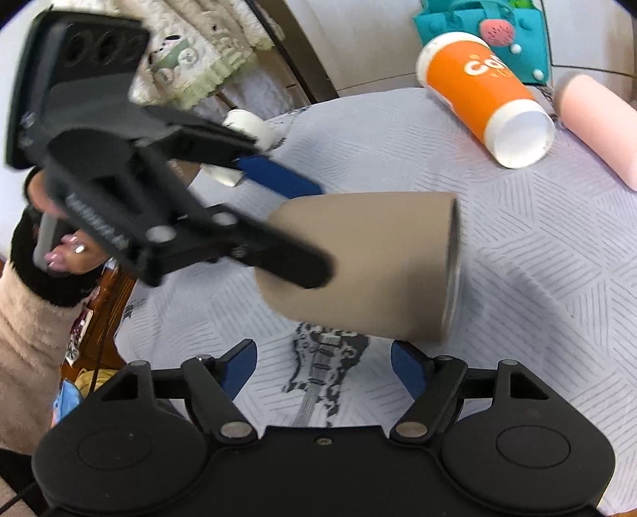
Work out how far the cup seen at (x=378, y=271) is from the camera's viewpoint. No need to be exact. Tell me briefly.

Maybe 12 cm.

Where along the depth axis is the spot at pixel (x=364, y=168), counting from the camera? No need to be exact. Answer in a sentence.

The spot at pixel (x=364, y=168) sits about 26 cm away.

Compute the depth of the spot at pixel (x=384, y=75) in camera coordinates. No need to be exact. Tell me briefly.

Estimated at 74 cm.

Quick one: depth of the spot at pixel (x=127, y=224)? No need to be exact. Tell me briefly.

7 cm.

